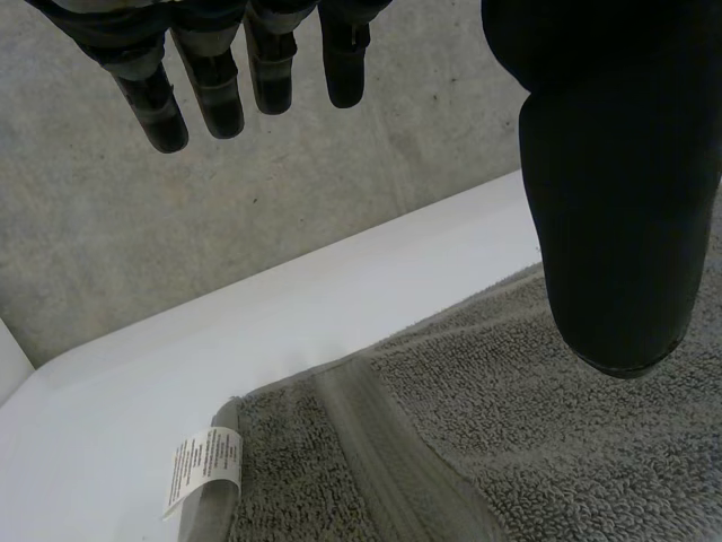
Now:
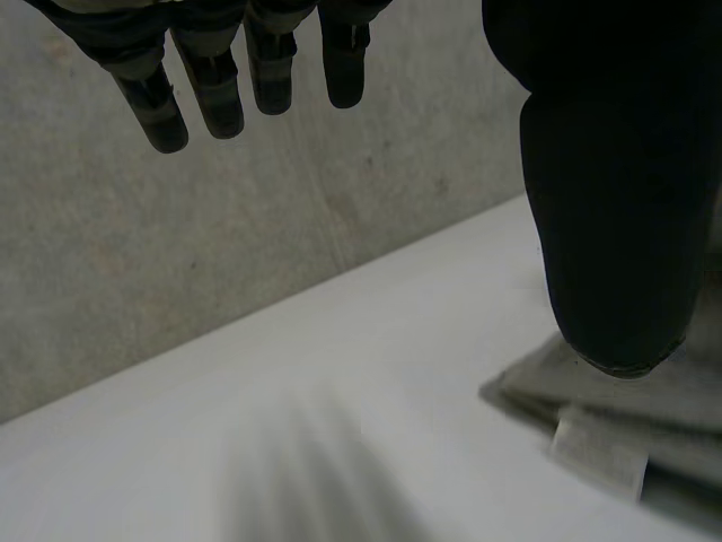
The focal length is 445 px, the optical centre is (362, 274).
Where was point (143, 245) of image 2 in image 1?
[207, 177]
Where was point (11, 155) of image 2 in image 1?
[84, 80]
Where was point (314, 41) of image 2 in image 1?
out of view
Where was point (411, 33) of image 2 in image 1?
out of view
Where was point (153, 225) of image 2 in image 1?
[217, 157]
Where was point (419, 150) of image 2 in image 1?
[486, 88]
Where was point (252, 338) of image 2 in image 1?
[313, 272]
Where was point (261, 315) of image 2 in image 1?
[320, 253]
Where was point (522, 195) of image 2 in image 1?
hidden
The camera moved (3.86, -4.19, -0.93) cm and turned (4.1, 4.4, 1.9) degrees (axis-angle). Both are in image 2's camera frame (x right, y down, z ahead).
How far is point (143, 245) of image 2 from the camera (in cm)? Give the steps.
Match in image 1: (207, 177)
Lens distortion: small
Corrected for the turn = (207, 177) rotated by (-4.1, -4.4, -1.9) degrees = (167, 213)
Shift in y = 213 - 245 = -32 px
Pixels from centre = 213 - 274 = -61 px
Depth = (focal length * move down - pixels from centre * move ahead) / shift = (445 * (-4.19) - (-61) * (-0.93)) / (-32) = (-1864.55 - 56.73) / (-32) = -1921.28 / (-32) = 60.0 cm
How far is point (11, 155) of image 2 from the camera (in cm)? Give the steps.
Match in image 1: (84, 80)
Lens distortion: small
Corrected for the turn = (84, 80) rotated by (-4.1, -4.4, -1.9) degrees = (37, 118)
Shift in y = 118 - 155 = -37 px
Pixels from centre = 118 - 274 = -156 px
Depth = (focal length * move down - pixels from centre * move ahead) / shift = (445 * (-4.19) - (-156) * (-0.93)) / (-37) = (-1864.55 - 145.08) / (-37) = -2009.63 / (-37) = 54.3 cm
